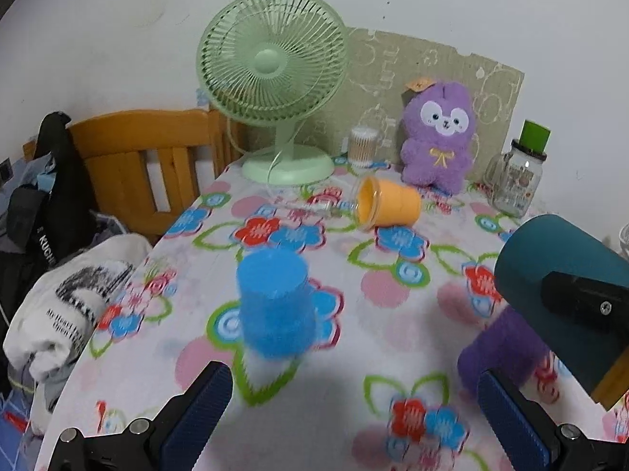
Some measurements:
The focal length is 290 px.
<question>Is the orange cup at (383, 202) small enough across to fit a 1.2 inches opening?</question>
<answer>No</answer>
